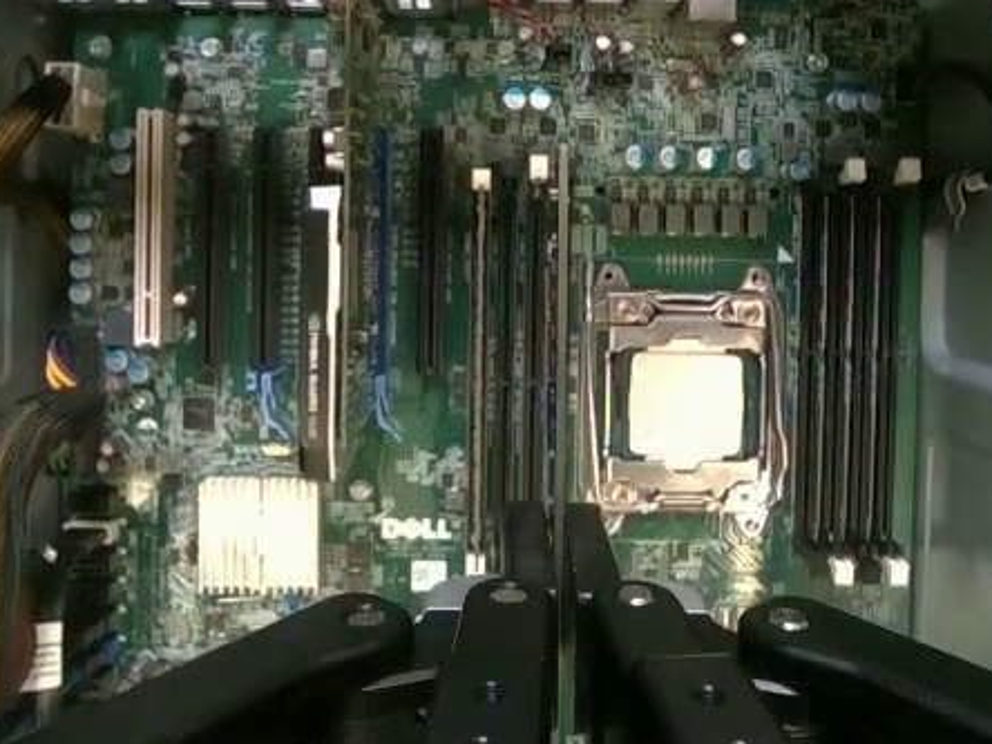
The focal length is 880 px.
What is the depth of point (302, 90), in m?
0.331
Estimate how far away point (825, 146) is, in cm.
33.3
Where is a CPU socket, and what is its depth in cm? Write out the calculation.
Position in the image: (689, 389)
Endpoints: (689, 293), (689, 510)
Span in pixels = 510 − 293 = 217 px
Real span ≈ 8.2 cm
Depth = focal length × real span ÷ span in pixels = 880 × 8.2 ÷ 217 = 33.3 cm
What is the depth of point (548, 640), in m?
0.100
